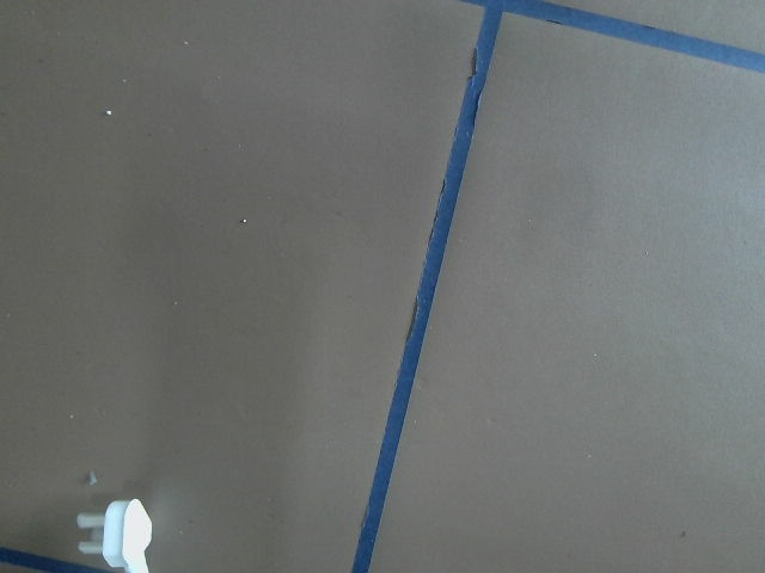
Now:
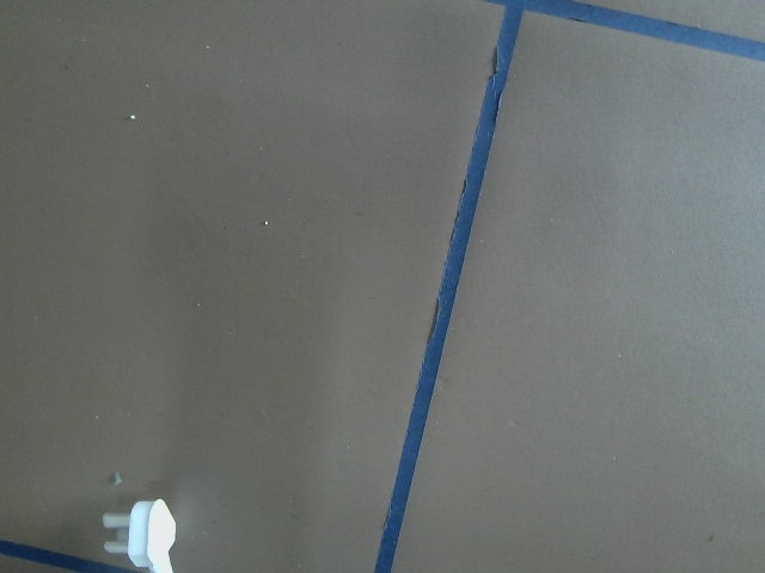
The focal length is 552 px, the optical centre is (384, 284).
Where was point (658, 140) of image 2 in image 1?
[634, 142]
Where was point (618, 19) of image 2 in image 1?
[596, 22]
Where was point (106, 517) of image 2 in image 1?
[81, 517]
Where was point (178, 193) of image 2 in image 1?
[155, 190]
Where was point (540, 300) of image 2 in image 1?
[518, 299]
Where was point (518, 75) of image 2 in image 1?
[497, 76]
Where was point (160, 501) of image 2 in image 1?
[136, 501]
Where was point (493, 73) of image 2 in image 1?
[472, 74]
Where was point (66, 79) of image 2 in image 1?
[41, 73]
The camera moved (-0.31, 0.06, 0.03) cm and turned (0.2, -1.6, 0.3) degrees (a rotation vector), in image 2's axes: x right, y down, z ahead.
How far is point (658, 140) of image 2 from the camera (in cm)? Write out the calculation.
Same point in image 1: (634, 142)
Lens distortion: small
Corrected for the turn = (634, 142) rotated by (-0.2, 1.6, -0.3) degrees = (652, 141)
Shift in x = 652 - 658 = -6 px, too small to triangulate
Depth by eye ≈ 31.9 cm
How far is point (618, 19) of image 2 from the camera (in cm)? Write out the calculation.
Same point in image 1: (596, 22)
Lens distortion: small
Corrected for the turn = (596, 22) rotated by (-0.2, 1.6, -0.3) degrees = (612, 20)
Shift in x = 612 - 618 = -6 px, too small to triangulate
Depth by eye ≈ 31.2 cm
